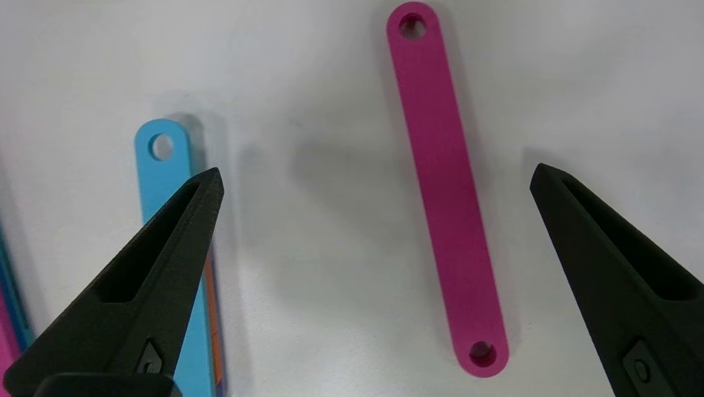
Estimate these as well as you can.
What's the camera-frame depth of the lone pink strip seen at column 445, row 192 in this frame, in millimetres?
135mm
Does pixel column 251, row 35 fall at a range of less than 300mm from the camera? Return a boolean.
true
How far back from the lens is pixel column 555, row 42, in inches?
5.3in
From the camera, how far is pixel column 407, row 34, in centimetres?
13.9cm
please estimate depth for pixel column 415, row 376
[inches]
5.7in
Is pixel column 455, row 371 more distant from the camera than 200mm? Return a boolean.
false
